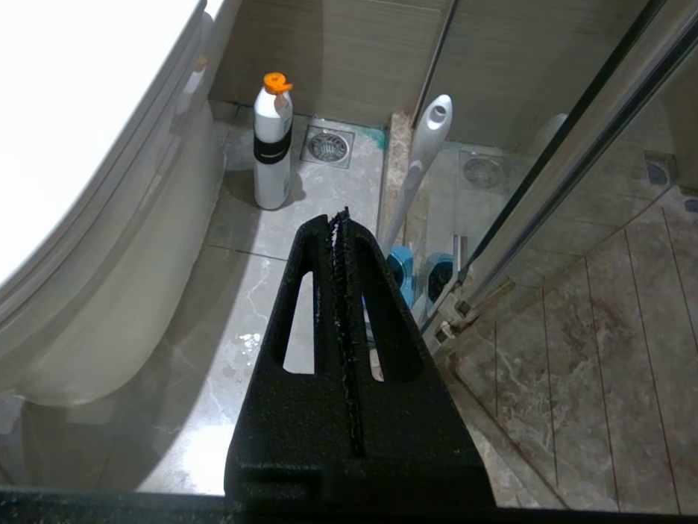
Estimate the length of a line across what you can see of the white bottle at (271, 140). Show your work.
Physical span ≈ 5.9 cm
Opposite edges: (253, 140), (290, 141)
Span in the image = √((290 - 253)² + (141 - 140)²) = 37 px
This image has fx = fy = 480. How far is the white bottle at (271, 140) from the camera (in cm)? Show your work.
Distance = focal length · physical span / span in the image = 480 · 5.9 / 37 = 76.5 cm
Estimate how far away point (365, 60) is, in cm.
89.4
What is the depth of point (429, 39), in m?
0.834
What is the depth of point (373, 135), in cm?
101.9
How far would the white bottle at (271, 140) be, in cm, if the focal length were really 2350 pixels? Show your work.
Distance = focal length · physical span / span in the image = 2350 · 5.9 / 37 = 374.7 cm
